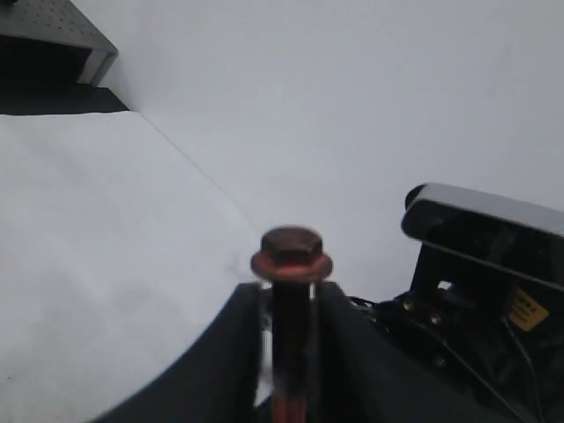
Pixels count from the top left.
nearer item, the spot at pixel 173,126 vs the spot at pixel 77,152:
the spot at pixel 77,152
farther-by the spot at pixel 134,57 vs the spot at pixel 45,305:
344 mm
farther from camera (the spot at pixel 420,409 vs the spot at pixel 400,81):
the spot at pixel 400,81
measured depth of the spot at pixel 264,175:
717 mm
